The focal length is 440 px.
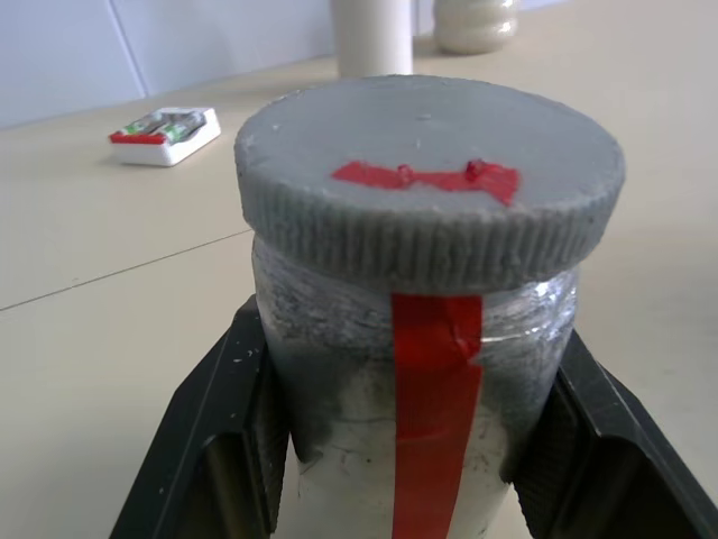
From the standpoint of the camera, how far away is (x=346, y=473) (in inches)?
2.62

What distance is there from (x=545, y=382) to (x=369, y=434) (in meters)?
0.03

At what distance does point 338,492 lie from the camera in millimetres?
70

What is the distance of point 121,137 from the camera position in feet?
1.26

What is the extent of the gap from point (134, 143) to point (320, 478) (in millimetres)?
389

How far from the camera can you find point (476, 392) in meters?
0.06

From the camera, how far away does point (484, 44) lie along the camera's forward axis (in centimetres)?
52.3

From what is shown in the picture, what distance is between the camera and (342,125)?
2.44 inches

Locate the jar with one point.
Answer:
(415, 439)

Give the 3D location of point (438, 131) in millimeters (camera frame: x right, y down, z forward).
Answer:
(11, -19, 61)

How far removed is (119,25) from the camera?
1.790 ft

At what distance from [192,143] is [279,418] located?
36.7 centimetres

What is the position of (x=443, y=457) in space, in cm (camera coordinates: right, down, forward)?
(1.2, 2.6, 6.1)

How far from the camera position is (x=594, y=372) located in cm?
6.5

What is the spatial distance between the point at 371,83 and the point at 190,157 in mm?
356
